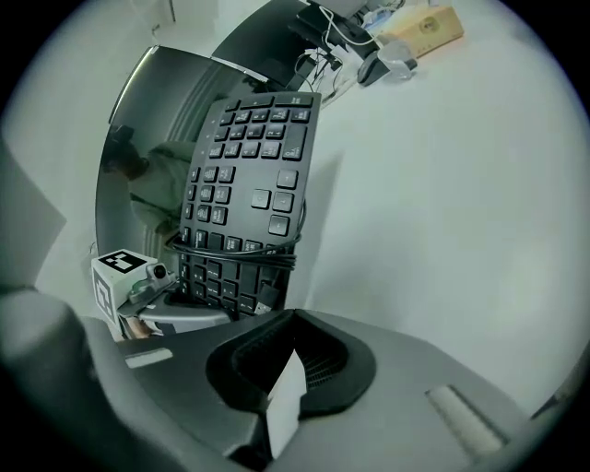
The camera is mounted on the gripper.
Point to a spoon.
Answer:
The camera can't see the spoon from here.
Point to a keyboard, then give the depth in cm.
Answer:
(x=243, y=193), 11.1cm
